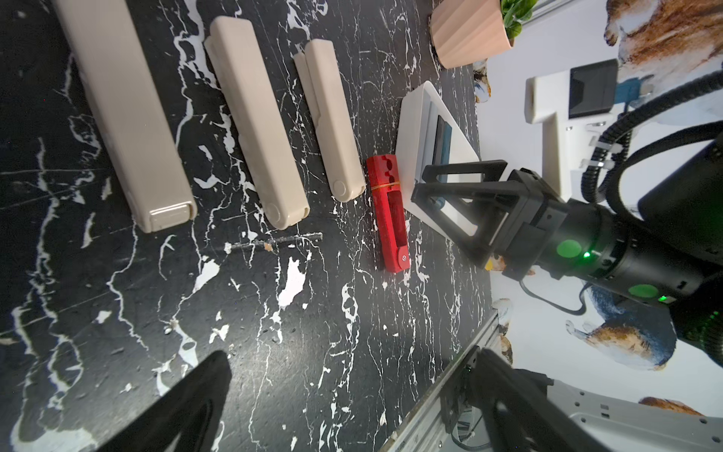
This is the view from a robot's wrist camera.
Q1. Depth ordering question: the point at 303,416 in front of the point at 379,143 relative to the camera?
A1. Yes

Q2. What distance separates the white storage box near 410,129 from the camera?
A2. 13.8 inches

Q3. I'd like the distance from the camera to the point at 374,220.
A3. 12.9 inches

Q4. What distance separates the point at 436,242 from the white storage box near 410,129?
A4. 8.0 inches

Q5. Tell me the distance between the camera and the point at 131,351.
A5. 5.8 inches

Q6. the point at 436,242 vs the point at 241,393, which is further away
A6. The point at 436,242

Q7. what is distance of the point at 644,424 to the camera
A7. 12.5 inches

